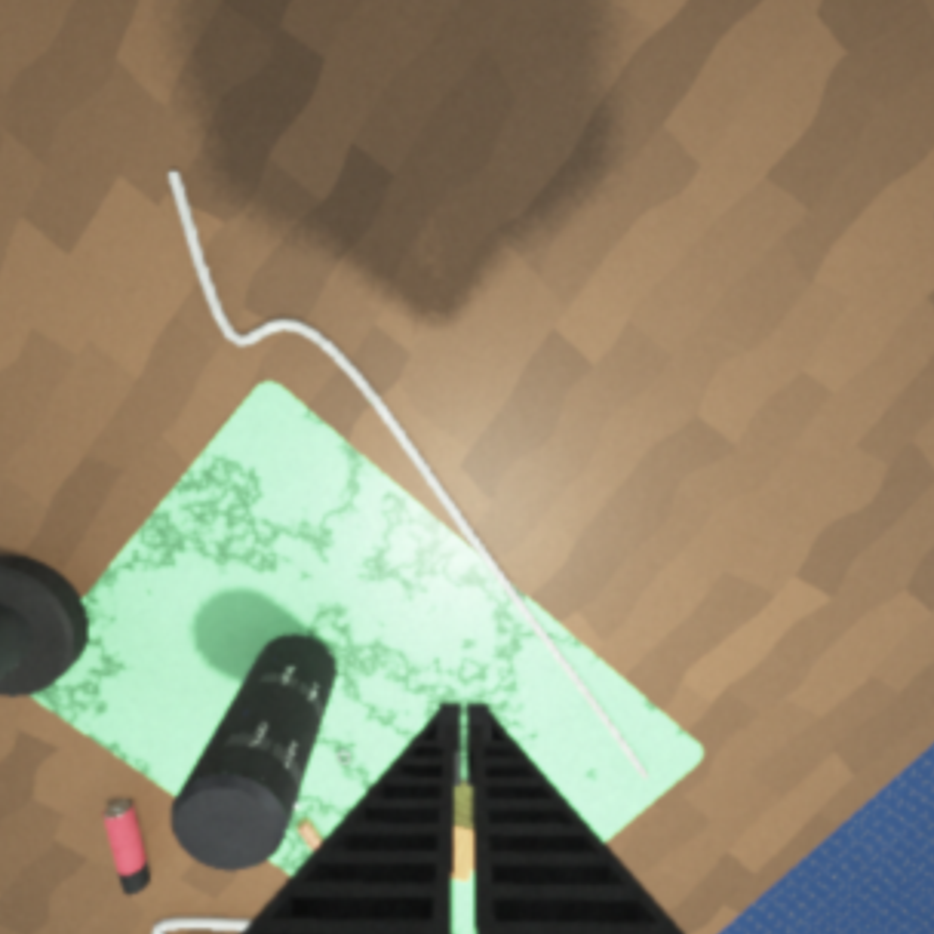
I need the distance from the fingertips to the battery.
Around 38.9 cm.
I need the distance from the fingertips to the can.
Around 16.6 cm.
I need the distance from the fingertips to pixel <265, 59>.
Around 33.4 cm.
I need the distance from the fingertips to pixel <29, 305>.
Around 34.4 cm.
